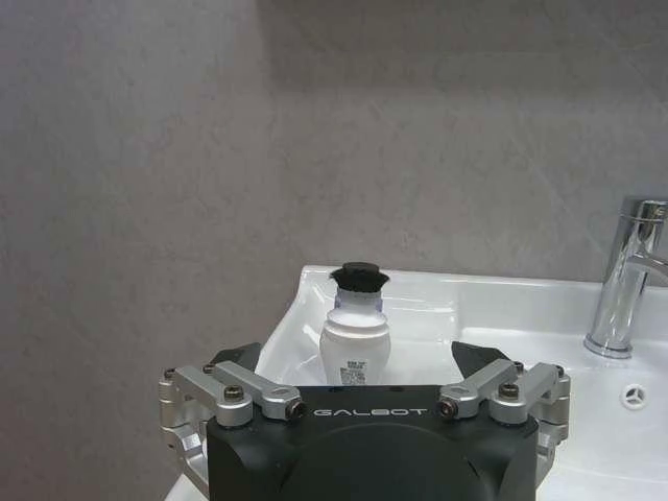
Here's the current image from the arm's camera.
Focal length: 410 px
[request] How far into the scene is the spot at <473, 157>, counting from the camera (centimeters)?
[reply] approx. 53.7 cm
[request] How far into the scene is the white bottle at <355, 338>, counting from the camera (centimeters)?
[reply] approx. 35.5 cm
[request] How far into the scene is the spot at <140, 126>, counting from the camera (centimeters)?
[reply] approx. 57.5 cm
[request] How far into the scene is the spot at <349, 259>, counting from the camera (centimeters)?
[reply] approx. 58.3 cm
[request] How far into the scene is the spot at <371, 234>, counting from the camera (centimeters)?
[reply] approx. 57.2 cm
[request] How far into the scene is the spot at <149, 169>, counting from the camera (centimeters)?
[reply] approx. 58.6 cm
[request] does the spot at <526, 319> exceed 100 cm in distance from the camera
[reply] no
[request] How far is the spot at <413, 74> from me, looking through this camera (centimeters)?
[reply] approx. 52.3 cm
